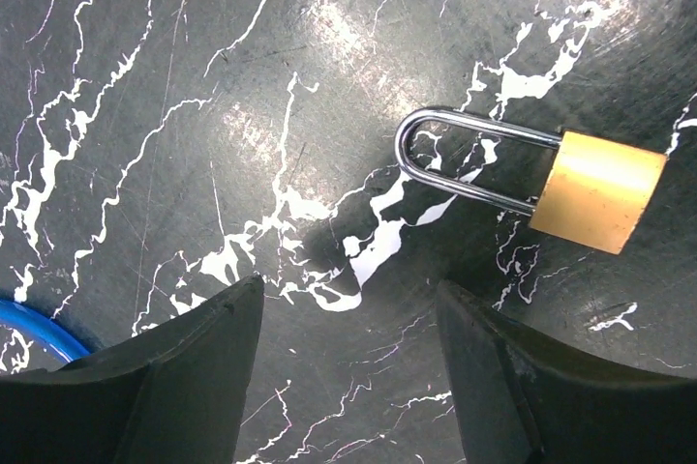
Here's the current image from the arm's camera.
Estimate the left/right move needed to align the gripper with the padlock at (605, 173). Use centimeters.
right: 6.9
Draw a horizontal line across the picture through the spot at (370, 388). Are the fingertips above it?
yes
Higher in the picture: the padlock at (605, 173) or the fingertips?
the padlock at (605, 173)
